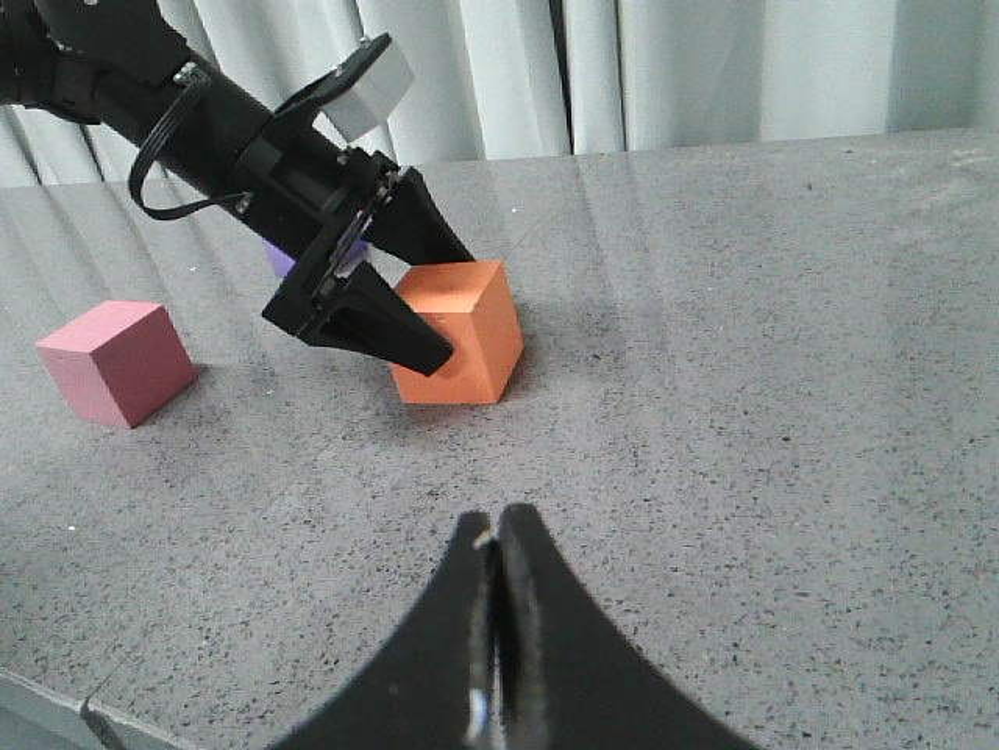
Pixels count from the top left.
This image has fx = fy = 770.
Q1. I need the width of the pink-red cube at (x=116, y=360). In inches, please. No need to be exact.
A1. 3

Q2. Looking at this photo, is the pink-red cube at (x=116, y=360) or the orange block farther from where the picture was taken?
A2. pink-red cube

